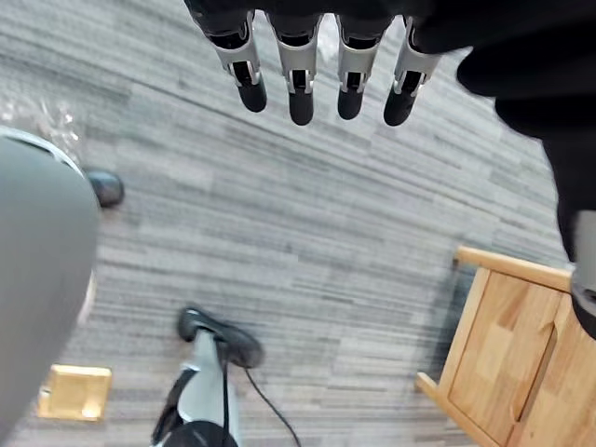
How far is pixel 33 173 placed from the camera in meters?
0.162

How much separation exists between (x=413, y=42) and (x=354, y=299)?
27.07 inches

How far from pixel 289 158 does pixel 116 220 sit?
1.131 feet

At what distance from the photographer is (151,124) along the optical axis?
0.503 m

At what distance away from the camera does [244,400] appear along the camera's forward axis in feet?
2.061

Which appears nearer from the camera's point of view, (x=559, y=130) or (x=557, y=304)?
(x=559, y=130)

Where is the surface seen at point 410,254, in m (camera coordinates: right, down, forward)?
(0.284, 0.064, 0.768)

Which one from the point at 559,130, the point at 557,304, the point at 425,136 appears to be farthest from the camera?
the point at 425,136

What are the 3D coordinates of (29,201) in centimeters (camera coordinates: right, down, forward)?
(-10.6, -1.1, 10.8)

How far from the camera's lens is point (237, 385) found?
61.7 centimetres

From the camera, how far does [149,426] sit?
0.560 meters

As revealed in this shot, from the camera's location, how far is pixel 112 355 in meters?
0.524

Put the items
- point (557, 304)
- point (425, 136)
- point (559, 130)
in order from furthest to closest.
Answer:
point (425, 136) > point (557, 304) > point (559, 130)

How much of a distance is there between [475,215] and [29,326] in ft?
3.189

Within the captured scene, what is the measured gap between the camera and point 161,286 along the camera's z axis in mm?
542

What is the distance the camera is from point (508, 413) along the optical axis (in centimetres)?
54.0

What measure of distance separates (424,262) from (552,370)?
0.354 meters

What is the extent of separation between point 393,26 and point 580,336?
28.93 inches

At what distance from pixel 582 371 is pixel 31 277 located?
0.683 metres

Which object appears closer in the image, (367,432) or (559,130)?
(559,130)

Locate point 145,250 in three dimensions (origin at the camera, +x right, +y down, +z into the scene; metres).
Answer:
(-0.298, 0.037, 0.526)

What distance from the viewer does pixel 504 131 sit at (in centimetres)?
86.5
